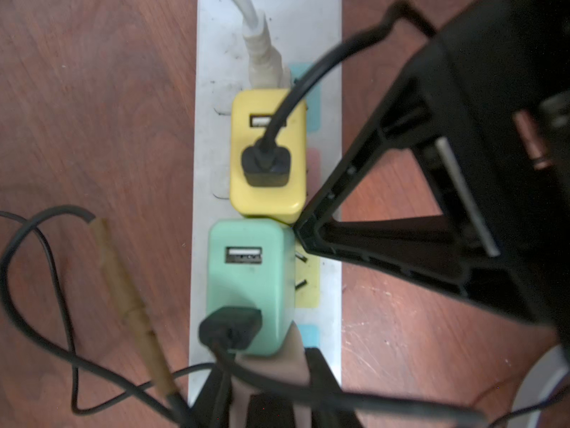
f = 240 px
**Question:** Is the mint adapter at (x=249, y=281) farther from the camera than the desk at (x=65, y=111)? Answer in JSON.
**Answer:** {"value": false}

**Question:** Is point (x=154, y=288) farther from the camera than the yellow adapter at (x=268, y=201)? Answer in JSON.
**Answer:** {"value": true}

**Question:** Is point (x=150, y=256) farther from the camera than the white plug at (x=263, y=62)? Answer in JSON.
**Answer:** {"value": true}

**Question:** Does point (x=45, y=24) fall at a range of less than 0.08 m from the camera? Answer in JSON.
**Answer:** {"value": false}

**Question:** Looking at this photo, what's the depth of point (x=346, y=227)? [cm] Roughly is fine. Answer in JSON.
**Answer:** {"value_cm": 10}

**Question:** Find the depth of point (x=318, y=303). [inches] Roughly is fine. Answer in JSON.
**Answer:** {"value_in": 5}

